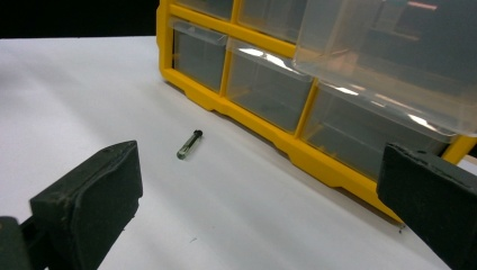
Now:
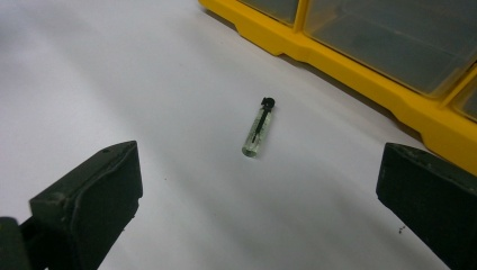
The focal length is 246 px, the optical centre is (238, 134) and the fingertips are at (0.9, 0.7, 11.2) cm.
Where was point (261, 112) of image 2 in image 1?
[193, 136]
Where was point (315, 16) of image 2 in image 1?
[234, 89]
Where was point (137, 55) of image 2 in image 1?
[112, 102]
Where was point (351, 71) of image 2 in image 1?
[251, 119]
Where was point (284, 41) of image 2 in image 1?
[213, 101]
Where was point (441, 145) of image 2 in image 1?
[299, 161]
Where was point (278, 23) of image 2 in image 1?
[211, 91]
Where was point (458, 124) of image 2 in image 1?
[304, 147]
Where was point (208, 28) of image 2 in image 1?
[166, 92]
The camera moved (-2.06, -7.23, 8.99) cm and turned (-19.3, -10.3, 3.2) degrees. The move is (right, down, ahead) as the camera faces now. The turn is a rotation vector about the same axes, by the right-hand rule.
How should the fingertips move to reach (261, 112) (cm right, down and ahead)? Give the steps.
In image 1: (193, 136)
Lens distortion: small
Without the rotation = (193, 136) rotated by (19.3, 10.3, -3.2) degrees = (235, 52)
Disparity in y = 52 - 112 = -60 px
Pixels from centre = 52 - 134 = -82 px
Depth = (focal length · move down - pixels from centre · move ahead) / disparity = (246 · (-7.23) - (-82) · 8.99) / (-60) = (-1778.58 - (-737.18)) / (-60) = -1041.4 / (-60) = 17.4 cm
Right of the camera = (x - centre x) · depth / focal length = (261 - 238) · 17.4 / 246 = 1.6 cm
Down from the camera = (y - centre y) · depth / focal length = (112 - 134) · 17.4 / 246 = -1.6 cm
From the fingertips = (right, down, depth) - fingertips = (1.6, -1.6, 17.4) - (0.9, 0.7, 11.2) = (0.7, -2.3, 6.2) cm
Is that point where the fingertips would close? no
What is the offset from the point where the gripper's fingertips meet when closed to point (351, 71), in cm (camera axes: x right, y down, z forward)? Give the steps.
In image 1: (251, 119)
Lens distortion: small
Without the rotation = (251, 119) rotated by (19.3, 10.3, -3.2) degrees = (296, 27)
Disparity in x = 296 - 351 = -55 px
Pixels from centre = 296 - 238 = 58 px
Depth = (focal length · move right - pixels from centre · move ahead) / disparity = (246 · (-2.06) - 58 · 8.99) / (-55) = (-506.76 - 521.42) / (-55) = -1028.18 / (-55) = 18.7 cm
Right of the camera ≈ 8.7 cm
Down from the camera ≈ -4.9 cm
From the fingertips = (right, down, depth) - fingertips = (8.7, -4.9, 18.7) - (0.9, 0.7, 11.2) = (7.8, -5.6, 7.5) cm
Is that point where the fingertips would close? no
